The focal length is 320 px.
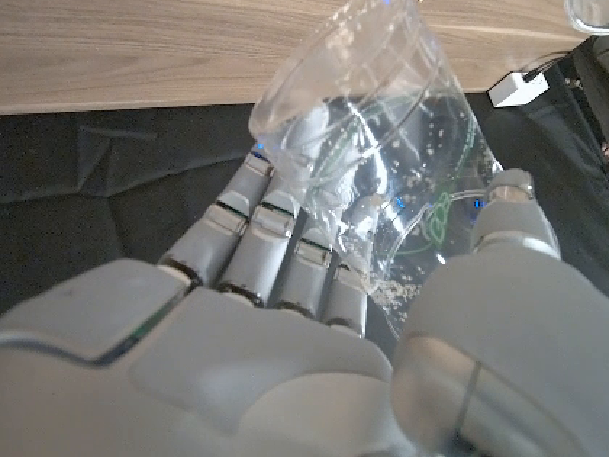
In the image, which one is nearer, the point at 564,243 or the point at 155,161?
the point at 155,161

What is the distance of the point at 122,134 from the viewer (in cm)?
49.1

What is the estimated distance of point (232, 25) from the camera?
0.412 m

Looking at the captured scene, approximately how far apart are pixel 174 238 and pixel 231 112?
21.9 cm

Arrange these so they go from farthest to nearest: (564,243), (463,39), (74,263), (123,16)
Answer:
(564,243), (463,39), (74,263), (123,16)

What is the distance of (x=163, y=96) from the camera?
48.6cm

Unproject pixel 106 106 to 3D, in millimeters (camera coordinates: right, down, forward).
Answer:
(-268, -153, 470)

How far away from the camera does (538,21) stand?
62.4 centimetres

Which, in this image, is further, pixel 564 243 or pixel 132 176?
pixel 564 243

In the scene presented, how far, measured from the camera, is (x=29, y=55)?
1.214 ft

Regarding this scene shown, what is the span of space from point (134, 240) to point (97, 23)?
9.13 inches

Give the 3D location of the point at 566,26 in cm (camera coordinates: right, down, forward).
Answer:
(58.6, -41.6, 68.1)

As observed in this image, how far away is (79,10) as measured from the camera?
0.343 m

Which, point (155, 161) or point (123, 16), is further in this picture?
point (155, 161)

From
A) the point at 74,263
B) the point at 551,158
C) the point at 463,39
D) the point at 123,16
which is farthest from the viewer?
the point at 551,158

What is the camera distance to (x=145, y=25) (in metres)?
0.377

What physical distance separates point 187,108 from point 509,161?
0.740 meters

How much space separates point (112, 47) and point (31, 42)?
7.0 centimetres

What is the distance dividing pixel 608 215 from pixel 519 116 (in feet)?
1.185

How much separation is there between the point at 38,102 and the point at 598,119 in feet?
4.888

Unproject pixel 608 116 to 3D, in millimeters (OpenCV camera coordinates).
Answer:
(1101, -373, 1084)

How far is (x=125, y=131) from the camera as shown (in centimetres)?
49.3

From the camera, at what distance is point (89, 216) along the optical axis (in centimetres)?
44.7
